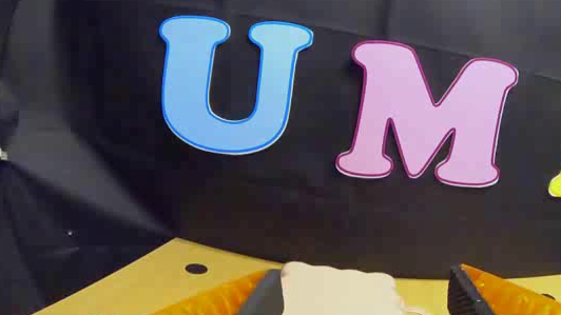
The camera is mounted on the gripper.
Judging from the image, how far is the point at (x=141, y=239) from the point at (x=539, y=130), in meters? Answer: 0.999 meters.
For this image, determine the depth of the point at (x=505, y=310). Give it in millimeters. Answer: 89 millimeters.
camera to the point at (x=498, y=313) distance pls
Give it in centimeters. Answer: 8.8 centimeters.
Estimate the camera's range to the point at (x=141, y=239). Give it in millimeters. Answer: 817 millimeters.
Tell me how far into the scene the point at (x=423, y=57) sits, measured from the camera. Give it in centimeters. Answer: 59.1 centimeters.
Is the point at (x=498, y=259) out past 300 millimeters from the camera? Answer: Yes.
